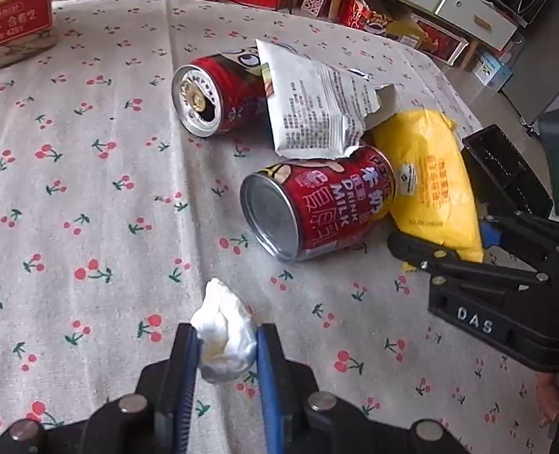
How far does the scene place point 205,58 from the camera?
0.646 ft

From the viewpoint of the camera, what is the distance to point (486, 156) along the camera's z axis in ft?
1.184

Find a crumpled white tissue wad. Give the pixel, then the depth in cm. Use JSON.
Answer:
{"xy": [223, 340], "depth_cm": 11.5}

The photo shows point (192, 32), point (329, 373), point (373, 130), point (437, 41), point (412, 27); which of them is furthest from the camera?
point (437, 41)

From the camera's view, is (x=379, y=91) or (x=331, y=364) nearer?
(x=331, y=364)

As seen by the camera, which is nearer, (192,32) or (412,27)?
(192,32)

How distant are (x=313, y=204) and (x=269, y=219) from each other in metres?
0.027

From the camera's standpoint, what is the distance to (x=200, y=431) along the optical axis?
137 mm

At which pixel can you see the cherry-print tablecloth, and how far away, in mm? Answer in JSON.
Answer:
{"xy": [9, 241], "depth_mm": 147}

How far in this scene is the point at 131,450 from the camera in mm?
58

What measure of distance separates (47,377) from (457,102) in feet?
1.721

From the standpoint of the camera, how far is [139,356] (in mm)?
145

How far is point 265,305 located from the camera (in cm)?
18.3

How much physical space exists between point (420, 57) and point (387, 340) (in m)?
0.435

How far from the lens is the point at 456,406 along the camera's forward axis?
191 millimetres

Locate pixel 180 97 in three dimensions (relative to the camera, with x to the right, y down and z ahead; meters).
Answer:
(-0.062, -0.085, 0.214)

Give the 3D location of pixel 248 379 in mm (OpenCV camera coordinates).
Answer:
(-13, 72, 158)

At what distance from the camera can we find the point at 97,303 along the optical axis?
0.150m

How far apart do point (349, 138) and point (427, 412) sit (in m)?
0.169
